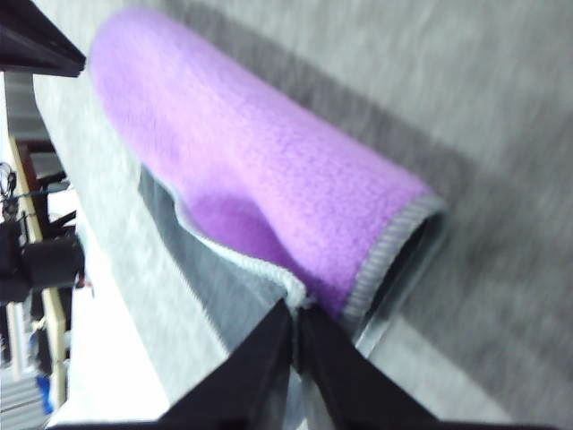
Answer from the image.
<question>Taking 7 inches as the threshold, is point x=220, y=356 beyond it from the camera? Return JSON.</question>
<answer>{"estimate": true}</answer>
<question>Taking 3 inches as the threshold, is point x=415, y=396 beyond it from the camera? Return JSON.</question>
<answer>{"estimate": true}</answer>
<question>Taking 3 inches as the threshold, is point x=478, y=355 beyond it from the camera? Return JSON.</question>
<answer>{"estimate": true}</answer>
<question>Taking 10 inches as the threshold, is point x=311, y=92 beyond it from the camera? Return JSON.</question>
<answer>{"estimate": false}</answer>
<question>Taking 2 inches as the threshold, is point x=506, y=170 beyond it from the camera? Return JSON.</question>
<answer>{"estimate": true}</answer>
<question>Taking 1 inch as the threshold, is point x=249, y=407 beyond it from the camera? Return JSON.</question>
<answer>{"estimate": true}</answer>
